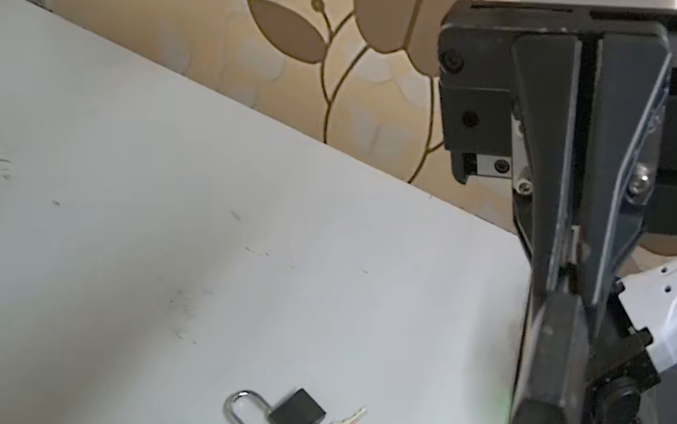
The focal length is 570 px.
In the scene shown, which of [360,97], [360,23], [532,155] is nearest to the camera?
[532,155]

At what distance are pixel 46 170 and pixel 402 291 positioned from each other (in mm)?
338

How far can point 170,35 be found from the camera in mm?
849

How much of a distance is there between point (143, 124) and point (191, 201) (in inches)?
4.76

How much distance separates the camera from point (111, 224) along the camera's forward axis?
58.4cm

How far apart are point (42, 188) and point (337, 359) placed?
0.975ft

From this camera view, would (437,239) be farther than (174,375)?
Yes

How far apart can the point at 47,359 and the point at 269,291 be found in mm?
163

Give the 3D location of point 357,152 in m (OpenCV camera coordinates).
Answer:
(0.035, -0.079, 0.826)

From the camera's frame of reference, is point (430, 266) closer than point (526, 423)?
No

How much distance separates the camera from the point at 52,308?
1.687 ft

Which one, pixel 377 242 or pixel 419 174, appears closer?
pixel 377 242

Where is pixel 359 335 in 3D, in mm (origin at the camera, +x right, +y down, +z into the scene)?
(26, 106, 545)

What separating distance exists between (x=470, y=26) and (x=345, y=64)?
0.61m

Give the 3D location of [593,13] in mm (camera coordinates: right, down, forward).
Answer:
(80, -59, 163)

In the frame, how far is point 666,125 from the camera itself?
161mm

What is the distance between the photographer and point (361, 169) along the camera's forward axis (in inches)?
28.47

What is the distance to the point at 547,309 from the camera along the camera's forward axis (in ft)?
0.36

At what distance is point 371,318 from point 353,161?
0.23 meters

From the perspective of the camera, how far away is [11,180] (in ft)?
1.97

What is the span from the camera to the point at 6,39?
2.453 feet

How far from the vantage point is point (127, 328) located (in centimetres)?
51.1

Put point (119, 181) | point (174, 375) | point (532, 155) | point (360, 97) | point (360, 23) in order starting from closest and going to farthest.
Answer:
point (532, 155), point (174, 375), point (119, 181), point (360, 23), point (360, 97)
